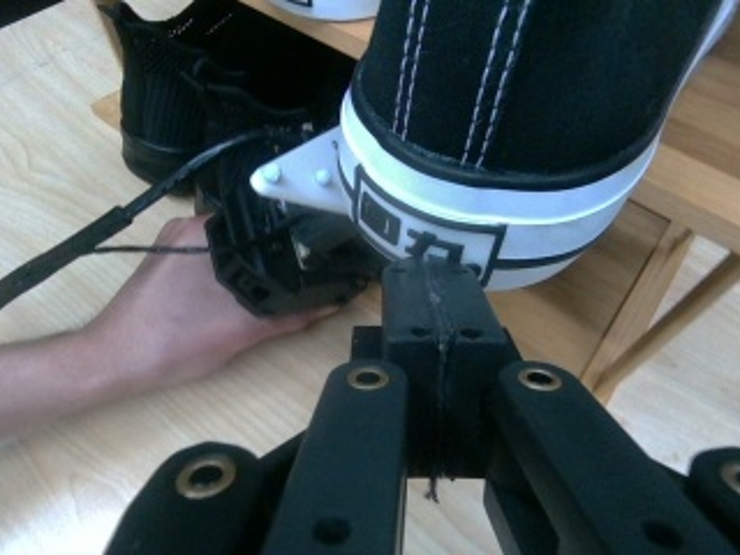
Work out which of the sneaker at [509, 128] and the spot at [264, 350] is closer to the camera.
Answer: sneaker at [509, 128]
Estimate how far from the lens the spot at [408, 174] is. In mm, please. A rough figure will do. Leave out the unit.
Answer: 132
So how much further back is the spot at [216, 257] than the spot at [394, 327], then, in mm? A rough figure will do. Leave out the unit.
Answer: 160
Estimate the camera's range to the spot at [253, 304]. In mm, please. A rough figure will do. Leave out the unit.
Answer: 250
Which is the more faraway one, the spot at [479, 45] or the spot at [112, 412]?
Answer: spot at [112, 412]
Say how far the sneaker at [509, 128] is from the spot at [112, 412]. In mm, please. A rough figure will do. Leave out the unit.
Answer: 282
Estimate how far the spot at [479, 45] lies from the spot at [264, 350] in the physical scene. In mm, please. A rough figure will do. Leave out the unit.
Answer: 252
